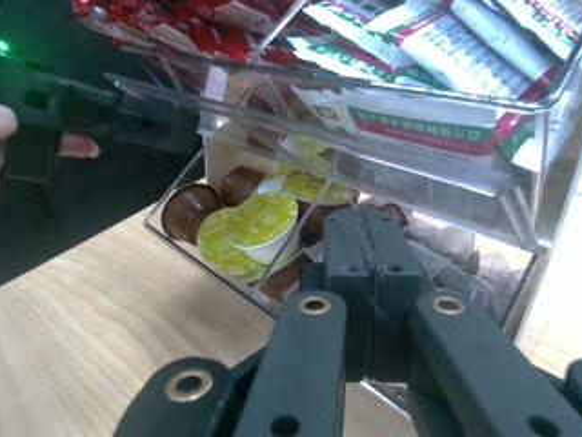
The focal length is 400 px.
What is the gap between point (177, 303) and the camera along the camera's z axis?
1.152 ft

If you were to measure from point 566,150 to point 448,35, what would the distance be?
65mm

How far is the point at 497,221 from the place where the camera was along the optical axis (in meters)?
0.164

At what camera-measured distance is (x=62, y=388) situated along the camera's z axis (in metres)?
0.298

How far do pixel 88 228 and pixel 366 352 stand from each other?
1202mm

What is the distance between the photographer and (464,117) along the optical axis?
0.128m

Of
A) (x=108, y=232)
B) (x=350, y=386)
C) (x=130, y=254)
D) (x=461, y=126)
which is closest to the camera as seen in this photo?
(x=461, y=126)

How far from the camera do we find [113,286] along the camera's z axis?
38.1 centimetres

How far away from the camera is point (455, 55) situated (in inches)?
5.43

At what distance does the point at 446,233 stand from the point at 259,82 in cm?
14.9

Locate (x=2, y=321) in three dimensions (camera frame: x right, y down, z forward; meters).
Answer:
(-0.252, 0.090, 0.367)

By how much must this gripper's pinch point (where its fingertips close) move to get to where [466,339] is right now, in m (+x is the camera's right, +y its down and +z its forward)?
(0.009, 0.012, -0.053)

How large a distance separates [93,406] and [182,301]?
0.327 feet

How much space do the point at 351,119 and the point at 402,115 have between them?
0.028m

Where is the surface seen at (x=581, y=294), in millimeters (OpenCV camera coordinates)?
(227, 59, 290)

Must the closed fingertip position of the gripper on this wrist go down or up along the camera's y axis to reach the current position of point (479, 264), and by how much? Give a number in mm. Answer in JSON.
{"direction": "down", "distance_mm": 23}

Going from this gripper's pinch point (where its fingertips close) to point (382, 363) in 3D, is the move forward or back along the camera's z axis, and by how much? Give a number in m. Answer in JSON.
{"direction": "back", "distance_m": 0.032}

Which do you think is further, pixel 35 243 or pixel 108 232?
pixel 35 243

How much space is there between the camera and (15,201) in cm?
100.0

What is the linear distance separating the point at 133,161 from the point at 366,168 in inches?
41.34

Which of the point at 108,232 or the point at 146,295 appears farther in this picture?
the point at 108,232

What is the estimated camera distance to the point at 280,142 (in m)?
0.259

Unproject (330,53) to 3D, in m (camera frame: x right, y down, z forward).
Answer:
(0.018, -0.074, 0.176)

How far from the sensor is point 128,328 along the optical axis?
33.6 cm

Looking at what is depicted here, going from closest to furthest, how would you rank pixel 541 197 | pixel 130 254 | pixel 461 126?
pixel 461 126
pixel 541 197
pixel 130 254

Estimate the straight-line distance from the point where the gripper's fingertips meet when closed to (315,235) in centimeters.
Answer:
15.4
